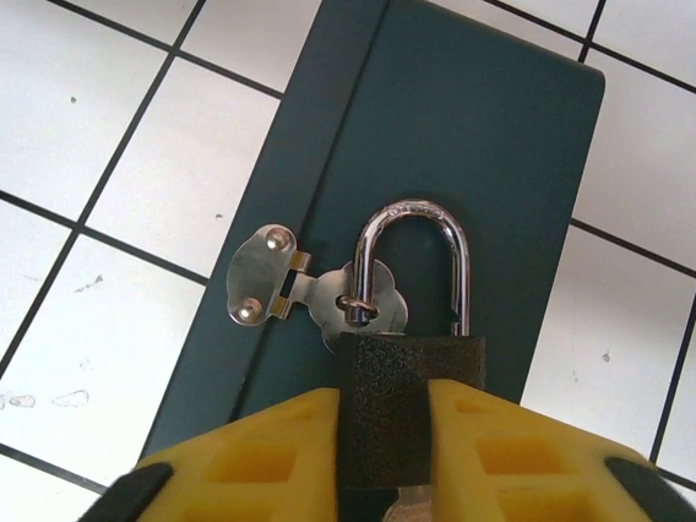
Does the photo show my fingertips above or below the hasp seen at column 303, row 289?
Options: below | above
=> below
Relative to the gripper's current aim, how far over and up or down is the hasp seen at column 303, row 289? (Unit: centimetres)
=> left 1.7 centimeters, up 1.4 centimeters
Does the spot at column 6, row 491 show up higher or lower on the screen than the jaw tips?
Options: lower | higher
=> lower
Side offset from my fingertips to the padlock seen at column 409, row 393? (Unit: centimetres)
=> right 0.5 centimeters
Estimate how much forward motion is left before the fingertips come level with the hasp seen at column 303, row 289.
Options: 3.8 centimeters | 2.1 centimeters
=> 2.1 centimeters
